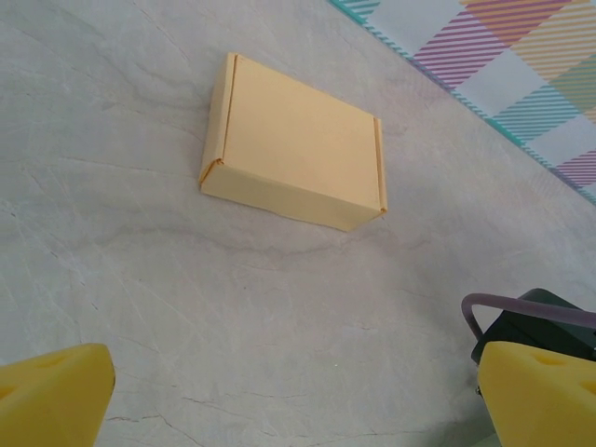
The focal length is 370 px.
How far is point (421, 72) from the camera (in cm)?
53.5
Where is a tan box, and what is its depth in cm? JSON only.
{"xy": [294, 153], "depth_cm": 28.3}
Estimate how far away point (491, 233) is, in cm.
46.0
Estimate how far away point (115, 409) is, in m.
0.207
